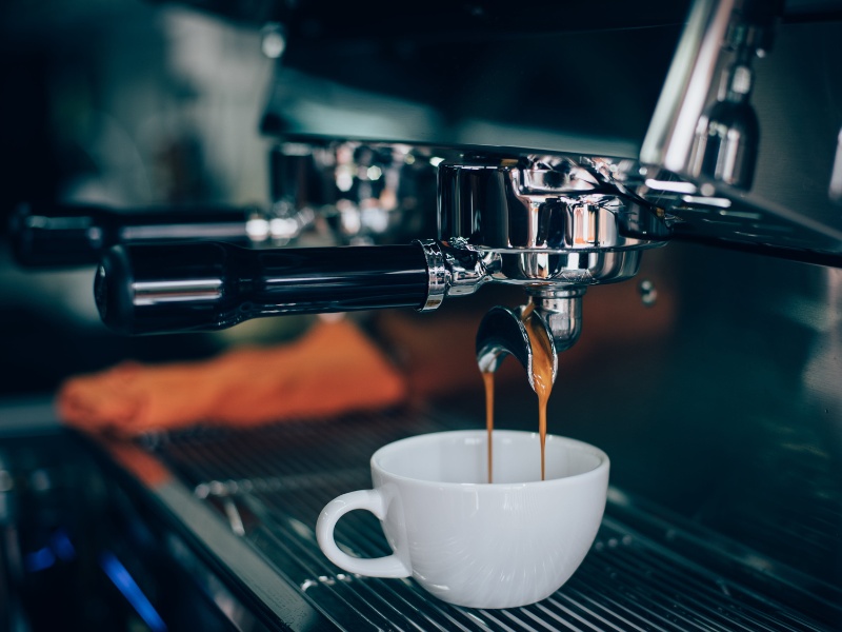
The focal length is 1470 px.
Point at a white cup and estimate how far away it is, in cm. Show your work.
Pixel: (478, 514)
Edges: (316, 527), (604, 508)
Span in pixels = √((604 − 316)² + (527 − 508)²) = 289 px
Physical span ≈ 10.7 cm
Depth = focal length × physical span ÷ span in pixels = 1470 × 10.7 ÷ 289 = 54.4 cm
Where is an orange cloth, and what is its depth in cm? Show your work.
Pixel: (240, 386)
Edges: (60, 408), (395, 370)
Span in pixels = √((395 − 60)² + (408 − 370)²) = 337 px
Physical span ≈ 19.1 cm
Depth = focal length × physical span ÷ span in pixels = 1470 × 19.1 ÷ 337 = 83.3 cm
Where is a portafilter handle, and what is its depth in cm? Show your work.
Pixel: (261, 282)
Edges: (94, 292), (482, 279)
Span in pixels = √((482 − 94)² + (292 − 279)²) = 388 px
Physical span ≈ 14.1 cm
Depth = focal length × physical span ÷ span in pixels = 1470 × 14.1 ÷ 388 = 53.4 cm
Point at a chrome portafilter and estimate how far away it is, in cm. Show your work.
Pixel: (542, 243)
Edges: (532, 387), (548, 159)
Span in pixels = √((548 − 532)² + (387 − 159)²) = 229 px
Physical span ≈ 8.4 cm
Depth = focal length × physical span ÷ span in pixels = 1470 × 8.4 ÷ 229 = 53.9 cm
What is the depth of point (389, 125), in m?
0.663
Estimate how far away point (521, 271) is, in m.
0.551
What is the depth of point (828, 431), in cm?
56.5
